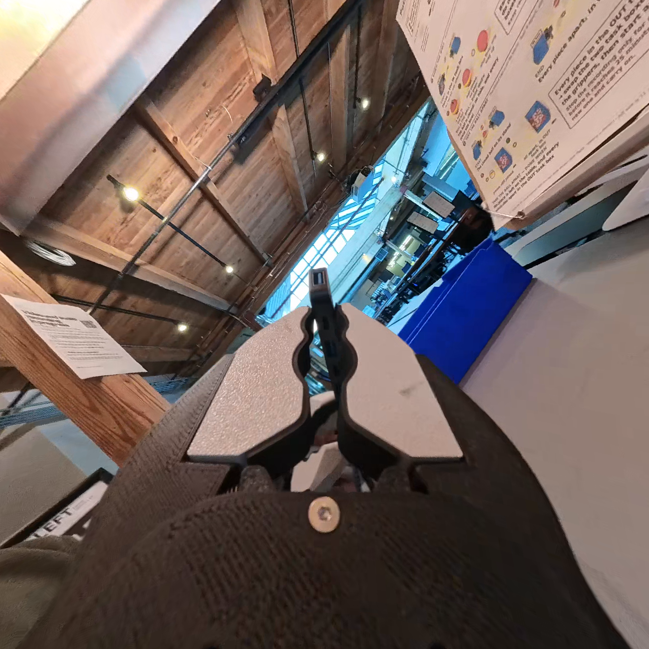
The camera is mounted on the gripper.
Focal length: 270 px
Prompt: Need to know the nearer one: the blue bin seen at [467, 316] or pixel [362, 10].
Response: blue bin seen at [467, 316]

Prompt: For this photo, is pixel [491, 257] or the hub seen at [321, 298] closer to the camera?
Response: hub seen at [321, 298]

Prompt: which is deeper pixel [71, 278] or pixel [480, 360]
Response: pixel [71, 278]

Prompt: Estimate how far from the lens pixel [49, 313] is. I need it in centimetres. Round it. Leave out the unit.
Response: 102

